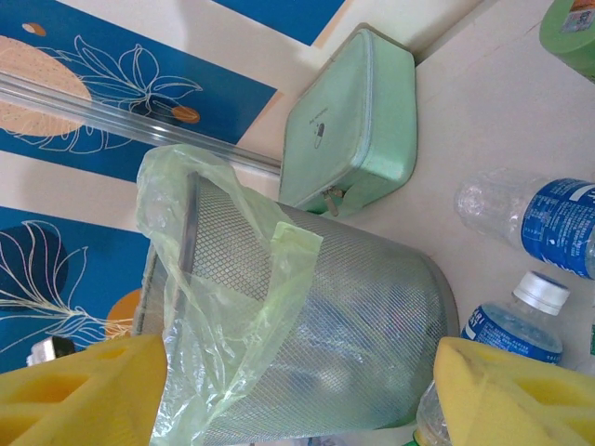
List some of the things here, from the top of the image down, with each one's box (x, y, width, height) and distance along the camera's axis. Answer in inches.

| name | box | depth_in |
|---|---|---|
| mint green case | [279, 29, 137, 187] | 18.2 |
| green plastic bag | [137, 145, 185, 300] | 9.3 |
| plastic bottle | [455, 168, 140, 111] | 9.6 |
| metal mesh trash can | [136, 175, 322, 270] | 12.0 |
| plastic bottle | [414, 271, 156, 175] | 10.4 |

